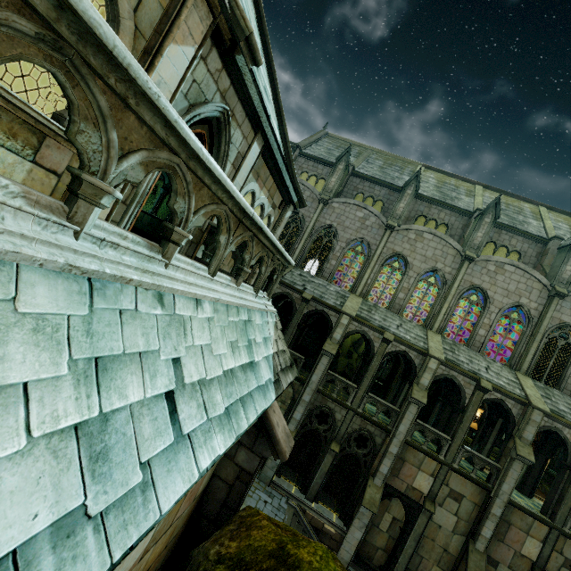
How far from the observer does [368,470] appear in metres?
18.0

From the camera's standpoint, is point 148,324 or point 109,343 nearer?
point 109,343

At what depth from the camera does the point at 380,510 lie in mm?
17516

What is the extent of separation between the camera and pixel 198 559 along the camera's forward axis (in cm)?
396

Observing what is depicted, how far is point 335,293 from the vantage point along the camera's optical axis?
71.0 feet

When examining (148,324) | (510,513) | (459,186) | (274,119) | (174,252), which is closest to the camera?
(148,324)

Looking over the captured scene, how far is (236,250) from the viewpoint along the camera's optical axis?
6957 millimetres

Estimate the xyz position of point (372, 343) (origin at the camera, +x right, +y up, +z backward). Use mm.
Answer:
(5880, -3890, -19297)

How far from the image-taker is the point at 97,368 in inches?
72.7

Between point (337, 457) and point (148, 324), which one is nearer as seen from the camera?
point (148, 324)

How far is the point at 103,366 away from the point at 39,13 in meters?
1.87

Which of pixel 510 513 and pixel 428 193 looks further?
pixel 428 193

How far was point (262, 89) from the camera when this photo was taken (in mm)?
8266

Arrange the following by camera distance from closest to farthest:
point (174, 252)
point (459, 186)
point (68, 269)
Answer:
point (68, 269), point (174, 252), point (459, 186)

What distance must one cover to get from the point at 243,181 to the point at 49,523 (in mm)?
7360

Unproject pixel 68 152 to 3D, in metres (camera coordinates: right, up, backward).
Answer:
(-2.88, 1.77, -3.79)

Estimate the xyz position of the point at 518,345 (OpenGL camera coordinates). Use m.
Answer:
(16.38, -4.23, -20.05)

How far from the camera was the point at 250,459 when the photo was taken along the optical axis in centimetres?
495

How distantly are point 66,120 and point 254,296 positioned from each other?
3.76m

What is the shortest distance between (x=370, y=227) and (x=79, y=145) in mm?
23371

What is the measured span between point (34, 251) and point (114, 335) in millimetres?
738

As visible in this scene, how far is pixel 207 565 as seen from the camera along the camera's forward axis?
12.4 ft

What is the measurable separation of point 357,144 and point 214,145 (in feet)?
103
